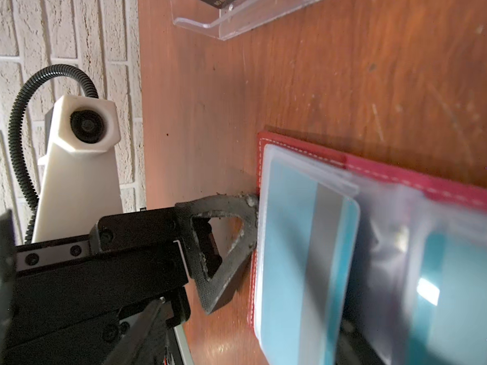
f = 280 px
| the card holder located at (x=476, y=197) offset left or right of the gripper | right: 5.1cm |
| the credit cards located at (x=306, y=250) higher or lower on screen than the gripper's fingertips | higher |
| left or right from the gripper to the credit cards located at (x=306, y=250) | right |
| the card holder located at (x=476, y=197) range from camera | 5.9cm |
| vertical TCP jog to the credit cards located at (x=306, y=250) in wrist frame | up: 1.7cm |
